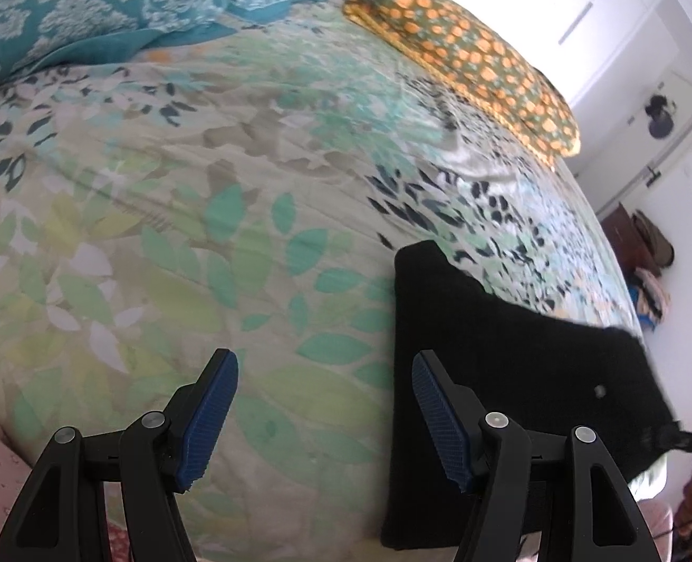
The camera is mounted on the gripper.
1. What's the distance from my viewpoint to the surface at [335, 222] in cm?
31.8 cm
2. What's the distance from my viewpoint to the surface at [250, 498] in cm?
15.1 cm
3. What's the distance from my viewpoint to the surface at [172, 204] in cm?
23.6 cm
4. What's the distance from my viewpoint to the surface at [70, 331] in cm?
14.6 cm
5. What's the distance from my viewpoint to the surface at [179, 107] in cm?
30.5 cm
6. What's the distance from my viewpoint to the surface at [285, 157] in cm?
34.3 cm
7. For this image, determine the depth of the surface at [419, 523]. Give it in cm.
16.8 cm
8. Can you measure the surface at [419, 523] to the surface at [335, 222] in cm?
27.2 cm
